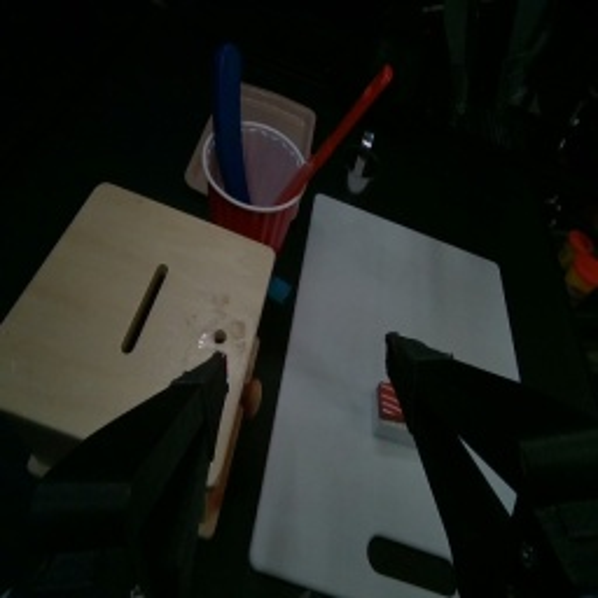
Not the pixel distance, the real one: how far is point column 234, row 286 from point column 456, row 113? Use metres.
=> About 0.582 metres.
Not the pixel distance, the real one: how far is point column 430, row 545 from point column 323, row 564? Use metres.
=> About 0.096 metres.
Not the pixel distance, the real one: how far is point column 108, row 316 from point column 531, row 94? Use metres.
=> About 0.816 metres.
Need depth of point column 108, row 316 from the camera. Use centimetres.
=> I'd estimate 23.1 centimetres.
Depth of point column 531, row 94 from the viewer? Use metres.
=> That's 0.714 metres.
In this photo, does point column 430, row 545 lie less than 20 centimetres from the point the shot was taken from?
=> no
